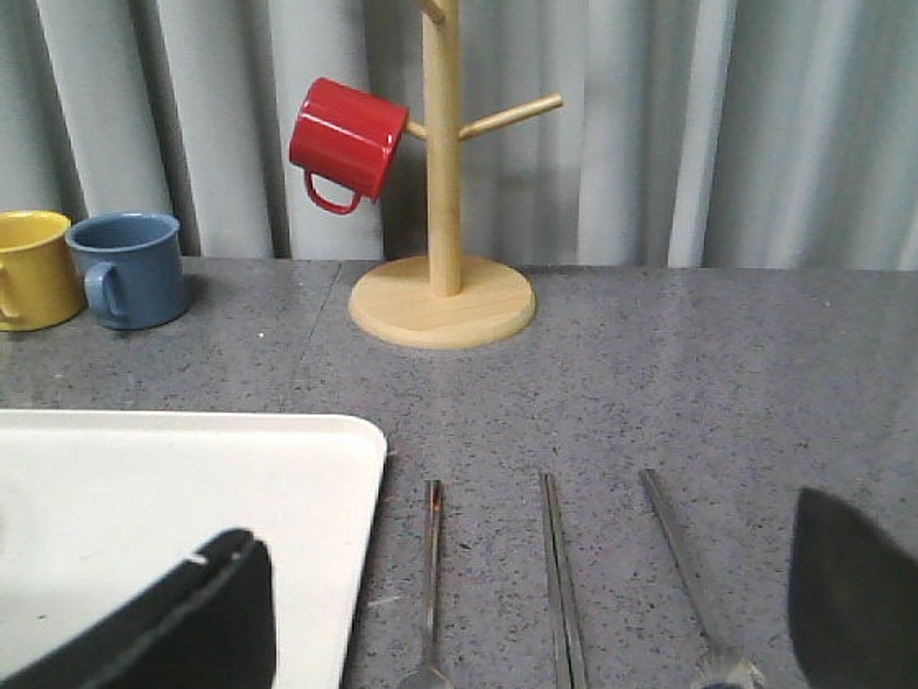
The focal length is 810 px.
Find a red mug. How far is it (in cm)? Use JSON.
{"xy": [347, 140], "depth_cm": 56.6}
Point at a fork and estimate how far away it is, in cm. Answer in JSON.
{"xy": [430, 643], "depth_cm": 36.9}
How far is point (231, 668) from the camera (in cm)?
10.1
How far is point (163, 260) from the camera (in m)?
0.595
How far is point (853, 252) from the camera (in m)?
0.754
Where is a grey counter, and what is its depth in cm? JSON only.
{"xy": [790, 397], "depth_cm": 55.7}
